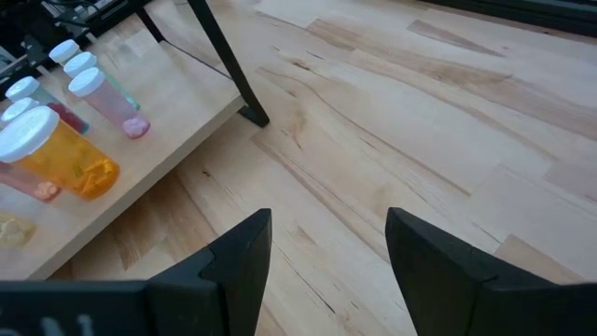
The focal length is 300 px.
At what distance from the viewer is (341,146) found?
0.840ft

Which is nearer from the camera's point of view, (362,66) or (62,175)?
(62,175)

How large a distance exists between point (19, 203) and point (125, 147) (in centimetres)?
11.1

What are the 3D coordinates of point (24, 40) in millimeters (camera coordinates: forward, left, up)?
(587, 535, 250)

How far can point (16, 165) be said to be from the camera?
205 mm

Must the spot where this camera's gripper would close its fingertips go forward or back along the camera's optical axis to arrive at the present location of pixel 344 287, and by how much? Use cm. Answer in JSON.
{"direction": "forward", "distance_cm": 8.3}

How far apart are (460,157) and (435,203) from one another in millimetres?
42

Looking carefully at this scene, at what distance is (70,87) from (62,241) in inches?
4.73

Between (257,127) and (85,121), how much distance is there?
19.4cm

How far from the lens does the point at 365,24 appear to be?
34.3 centimetres

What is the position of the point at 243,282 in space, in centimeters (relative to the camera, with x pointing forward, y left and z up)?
(7.4, 1.4, -2.8)

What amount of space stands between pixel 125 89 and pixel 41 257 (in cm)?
19.4

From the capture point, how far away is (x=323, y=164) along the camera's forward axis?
0.251 m

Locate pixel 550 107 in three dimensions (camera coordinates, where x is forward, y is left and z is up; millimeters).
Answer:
(218, -182, 44)

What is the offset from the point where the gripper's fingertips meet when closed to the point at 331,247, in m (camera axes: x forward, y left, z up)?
(0.100, -0.012, -0.036)

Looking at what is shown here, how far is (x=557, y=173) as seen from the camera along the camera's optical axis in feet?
0.630

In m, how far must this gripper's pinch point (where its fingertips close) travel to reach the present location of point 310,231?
0.115

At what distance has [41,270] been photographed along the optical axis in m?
0.226

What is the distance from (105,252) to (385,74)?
0.304 meters

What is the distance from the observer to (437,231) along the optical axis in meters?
0.083

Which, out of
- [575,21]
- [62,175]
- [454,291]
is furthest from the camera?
[575,21]

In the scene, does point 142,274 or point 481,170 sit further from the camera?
point 142,274

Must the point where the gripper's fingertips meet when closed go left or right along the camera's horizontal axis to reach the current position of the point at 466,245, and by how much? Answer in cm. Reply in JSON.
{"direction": "right", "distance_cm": 3.1}

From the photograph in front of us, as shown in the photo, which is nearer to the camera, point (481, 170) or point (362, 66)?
point (481, 170)

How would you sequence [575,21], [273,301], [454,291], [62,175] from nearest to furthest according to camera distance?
1. [454,291]
2. [273,301]
3. [62,175]
4. [575,21]

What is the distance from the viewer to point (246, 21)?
0.436m

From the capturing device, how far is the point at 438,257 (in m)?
0.071
